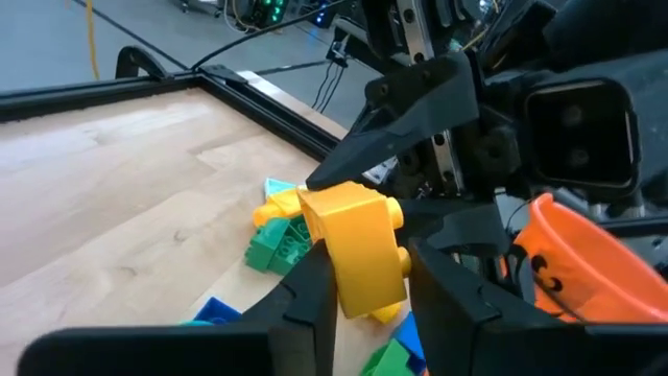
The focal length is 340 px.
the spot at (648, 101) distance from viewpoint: 0.13m.
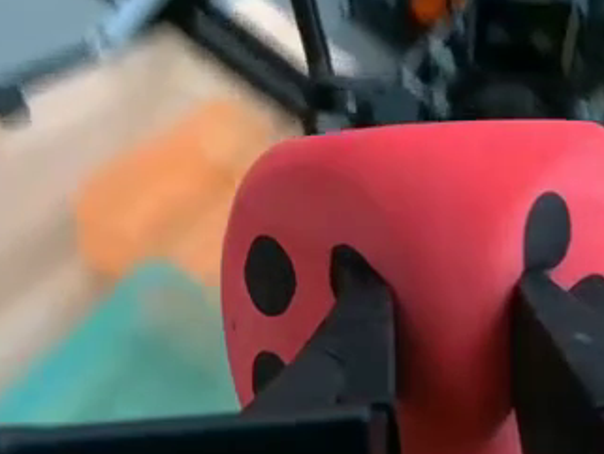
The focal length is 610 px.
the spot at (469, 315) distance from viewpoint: 0.09m.
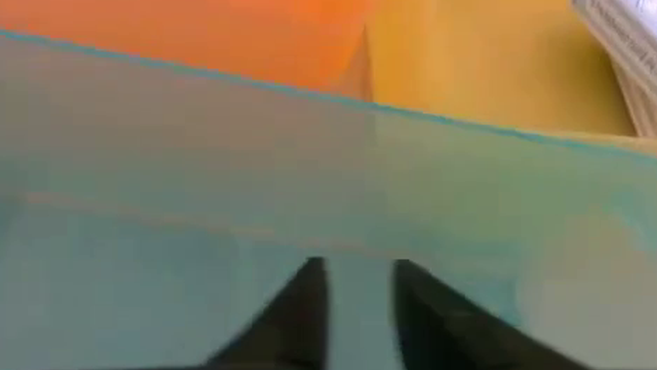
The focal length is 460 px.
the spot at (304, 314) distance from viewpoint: 0.07m.
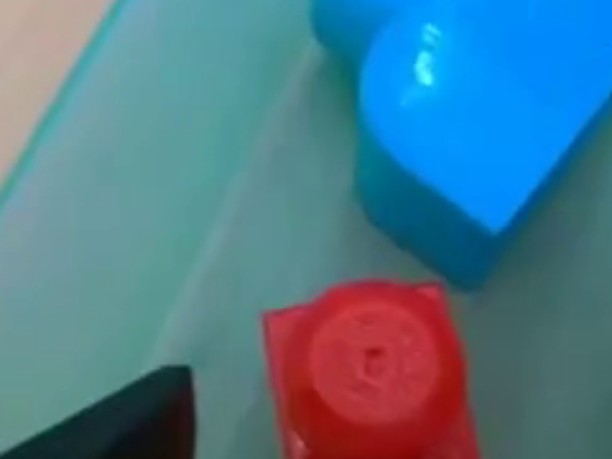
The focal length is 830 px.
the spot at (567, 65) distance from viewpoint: 0.14m.
